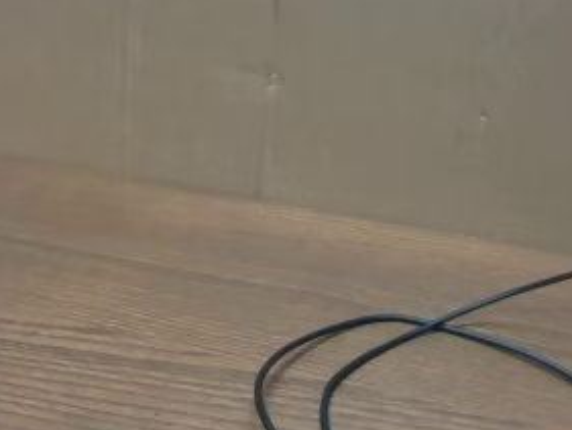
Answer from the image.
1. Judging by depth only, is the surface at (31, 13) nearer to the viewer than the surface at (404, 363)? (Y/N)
N
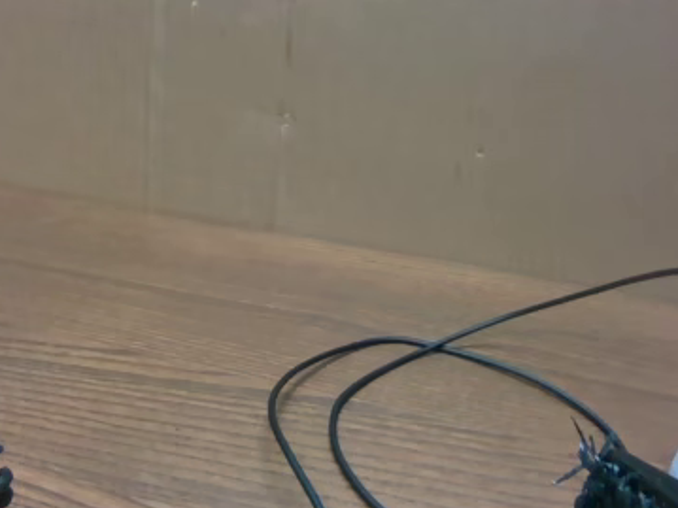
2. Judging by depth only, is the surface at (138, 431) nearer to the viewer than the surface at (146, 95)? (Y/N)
Y
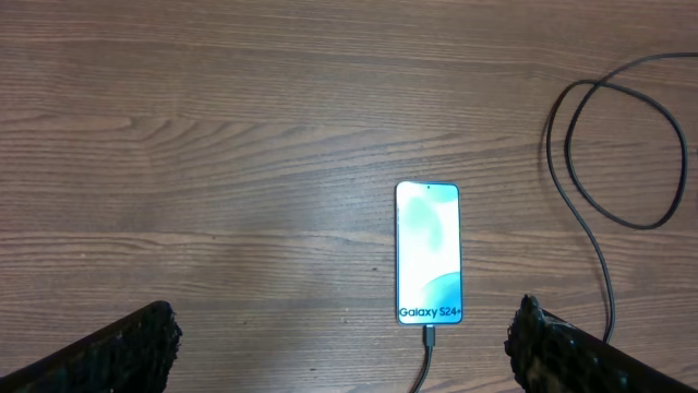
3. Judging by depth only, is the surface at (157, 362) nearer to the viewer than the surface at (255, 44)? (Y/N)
Y
